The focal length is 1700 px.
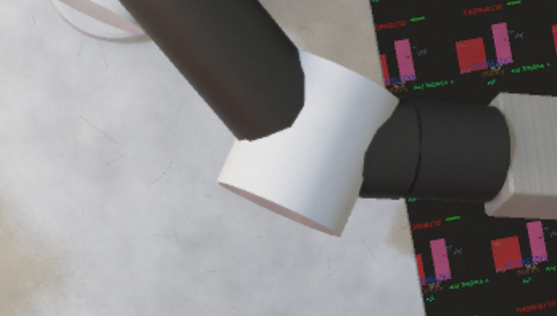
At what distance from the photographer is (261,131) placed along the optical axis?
1165mm

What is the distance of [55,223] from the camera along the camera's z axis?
1.517m

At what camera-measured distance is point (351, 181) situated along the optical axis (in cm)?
117.7

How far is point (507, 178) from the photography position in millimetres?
1218

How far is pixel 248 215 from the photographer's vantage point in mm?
1539

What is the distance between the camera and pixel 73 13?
1.493m

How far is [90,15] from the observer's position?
146.7 cm
